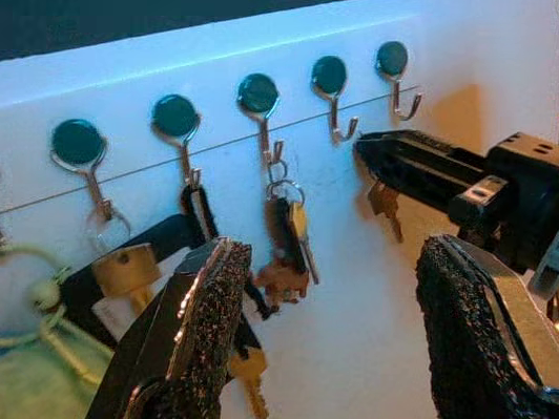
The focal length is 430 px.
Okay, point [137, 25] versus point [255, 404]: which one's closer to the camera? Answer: point [137, 25]
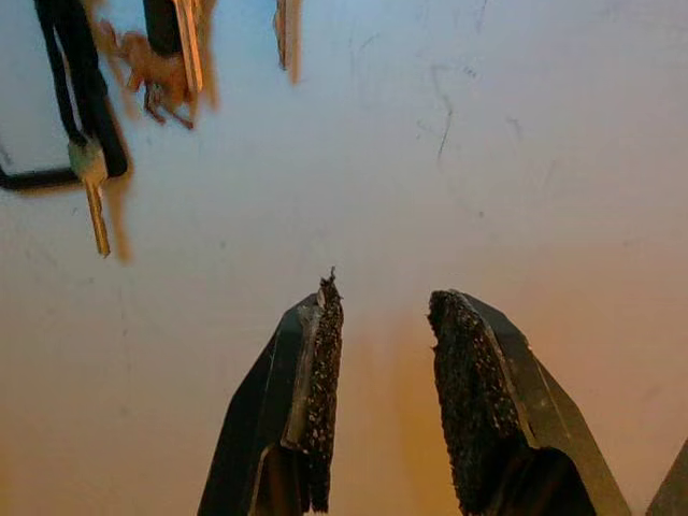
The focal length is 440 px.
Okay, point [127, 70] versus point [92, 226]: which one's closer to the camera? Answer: point [127, 70]
